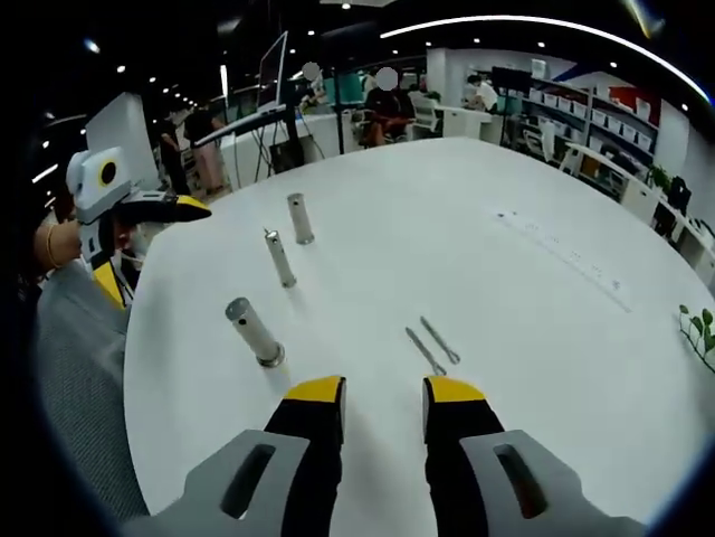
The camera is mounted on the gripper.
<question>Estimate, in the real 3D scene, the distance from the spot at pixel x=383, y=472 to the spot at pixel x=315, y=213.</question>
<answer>13.7 inches</answer>
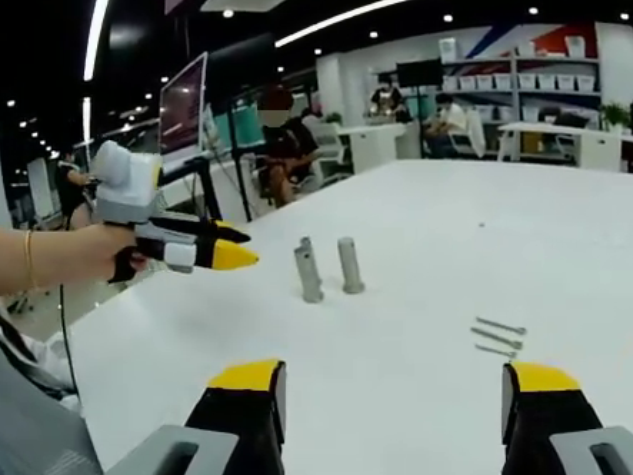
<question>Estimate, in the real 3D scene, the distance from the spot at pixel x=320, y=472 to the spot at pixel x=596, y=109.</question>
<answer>219.8 inches</answer>
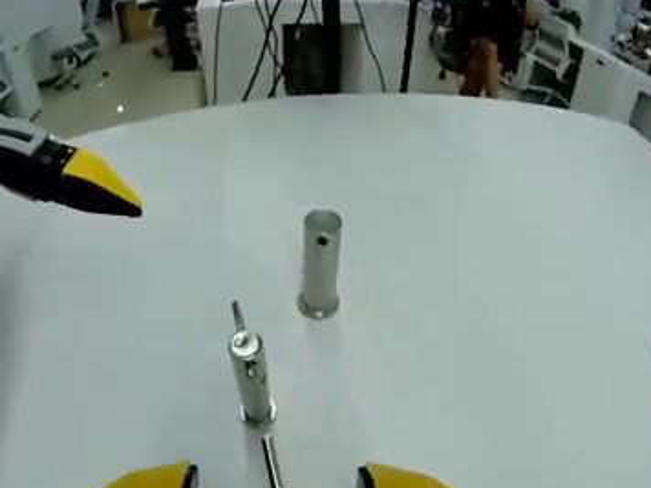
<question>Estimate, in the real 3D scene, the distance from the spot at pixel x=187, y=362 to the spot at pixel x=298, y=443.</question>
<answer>3.1 inches</answer>
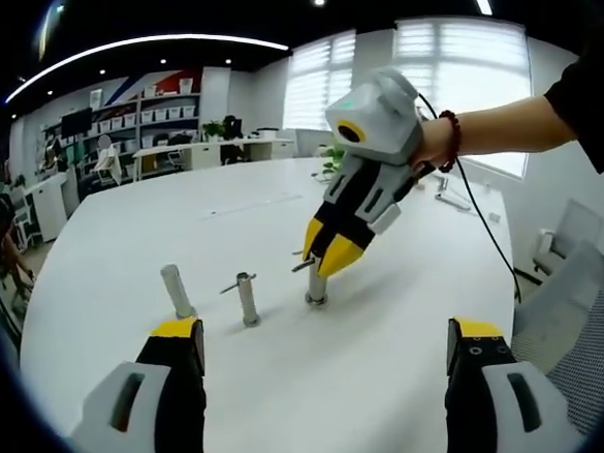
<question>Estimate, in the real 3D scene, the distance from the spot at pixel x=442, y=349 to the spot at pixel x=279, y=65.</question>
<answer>219.9 inches</answer>
